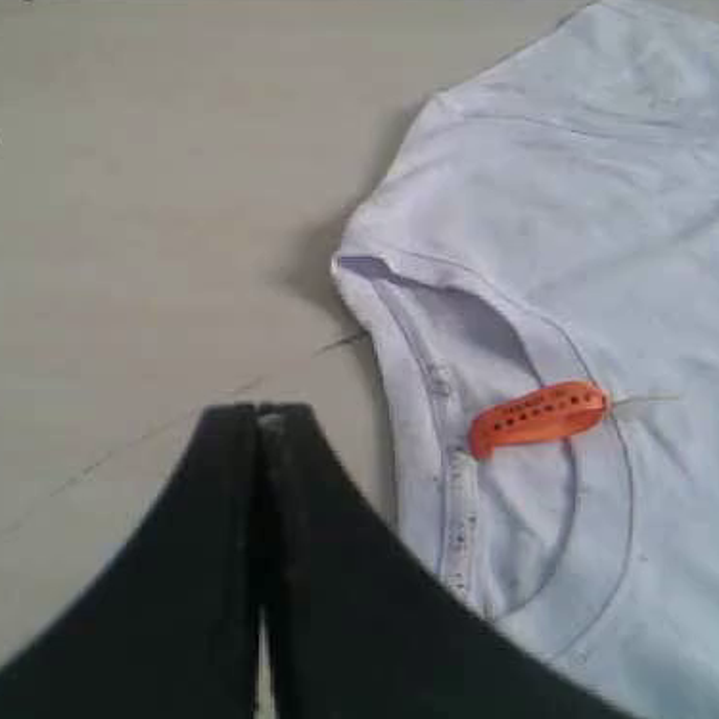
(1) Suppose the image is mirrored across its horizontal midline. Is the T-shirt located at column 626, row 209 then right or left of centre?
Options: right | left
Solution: right
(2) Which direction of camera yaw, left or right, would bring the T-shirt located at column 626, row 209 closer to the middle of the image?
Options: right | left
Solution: right
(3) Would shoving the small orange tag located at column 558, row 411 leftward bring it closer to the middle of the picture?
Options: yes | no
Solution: yes
